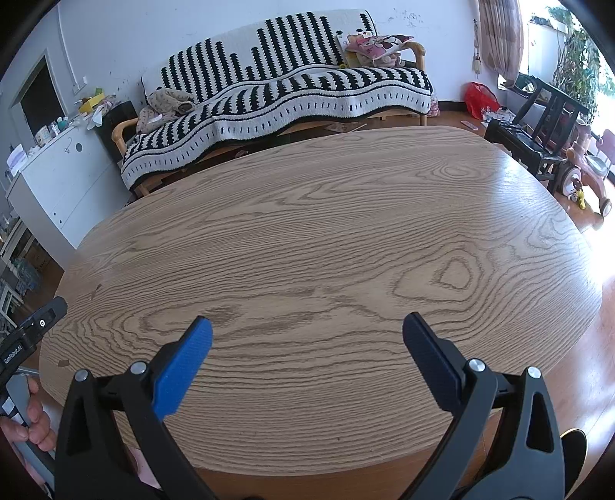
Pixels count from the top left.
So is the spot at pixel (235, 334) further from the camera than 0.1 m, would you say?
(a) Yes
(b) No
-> (a) Yes
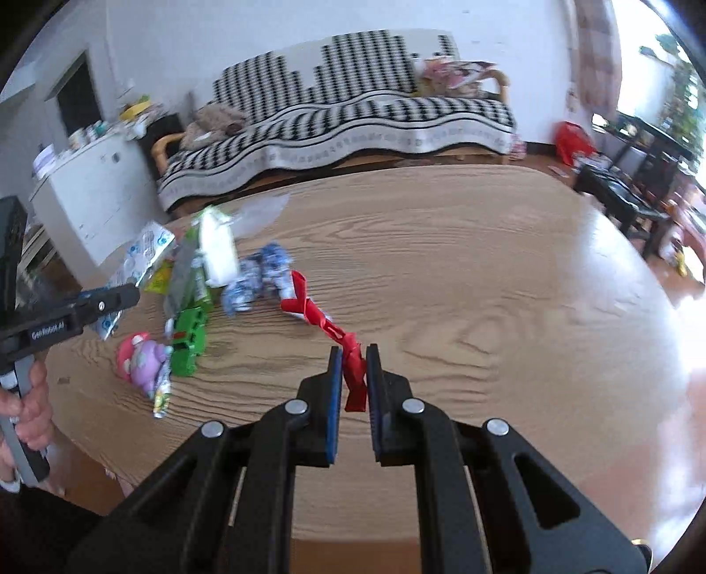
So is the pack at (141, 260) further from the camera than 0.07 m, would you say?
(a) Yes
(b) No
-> (a) Yes
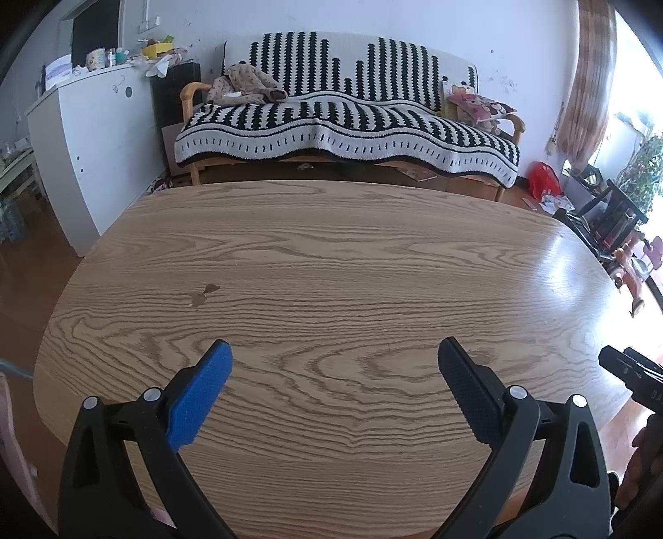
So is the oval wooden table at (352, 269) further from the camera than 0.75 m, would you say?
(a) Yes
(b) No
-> (b) No
